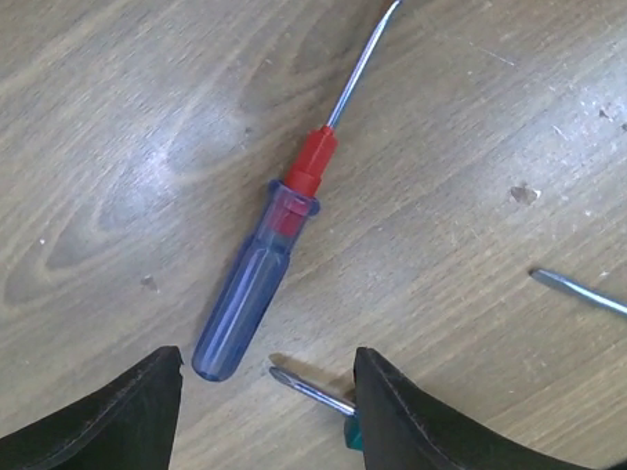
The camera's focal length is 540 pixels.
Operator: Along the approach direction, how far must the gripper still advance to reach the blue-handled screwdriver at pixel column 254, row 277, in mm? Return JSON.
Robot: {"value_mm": 50}
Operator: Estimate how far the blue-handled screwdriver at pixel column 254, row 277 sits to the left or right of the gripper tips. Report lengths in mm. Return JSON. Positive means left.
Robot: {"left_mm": 6}
